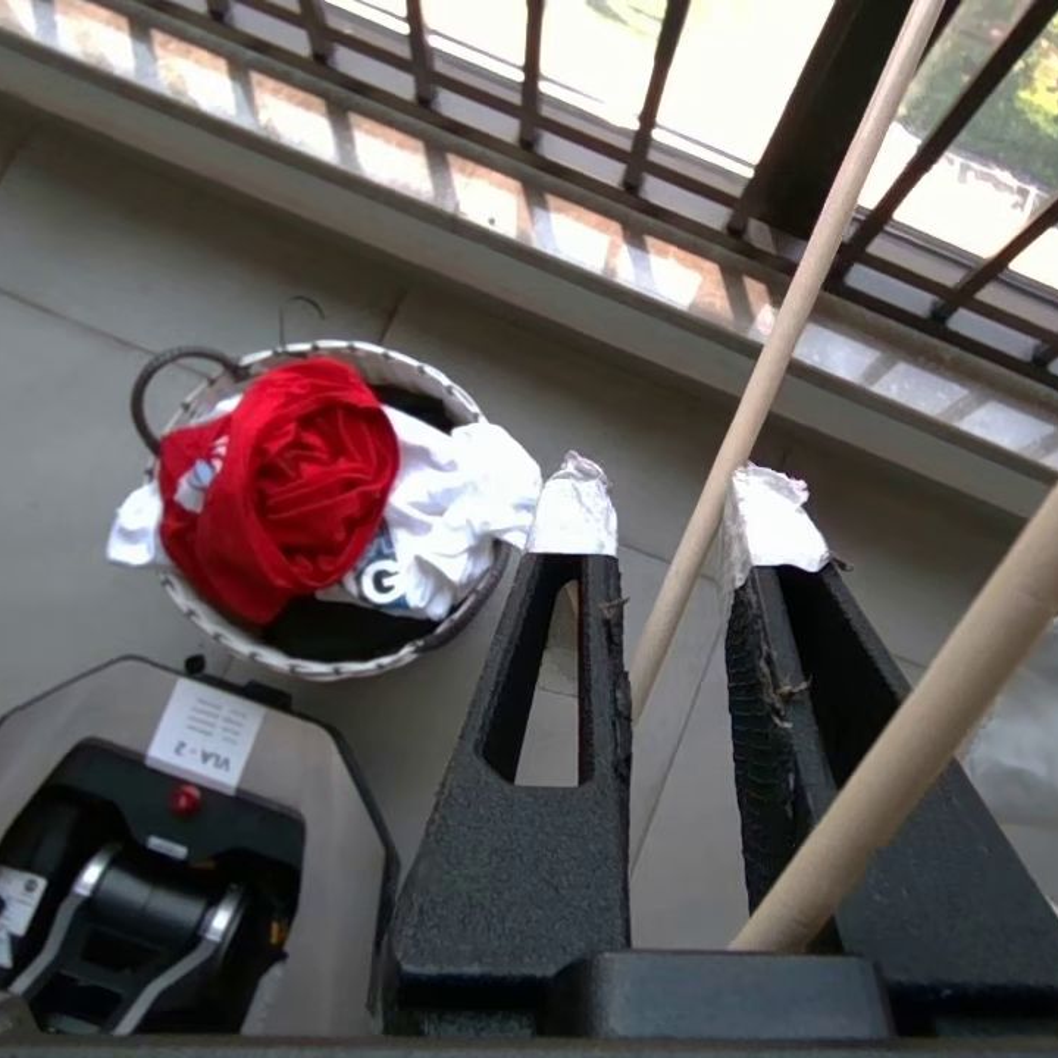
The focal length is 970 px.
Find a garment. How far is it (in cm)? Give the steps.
Pixel: (272, 472)
Edge pixels: (170, 558), (387, 422)
Span in the image = sqrt((387 - 170)^2 + (558 - 422)^2) = 256 px
Real span: about 24.9 cm
Distance = focal length * real span / span in the image = 970 * 24.9 / 256 = 94.3 cm
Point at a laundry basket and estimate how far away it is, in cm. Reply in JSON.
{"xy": [403, 379], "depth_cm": 103.7}
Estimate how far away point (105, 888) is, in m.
1.048
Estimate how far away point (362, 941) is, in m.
1.008
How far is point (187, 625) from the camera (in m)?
1.277
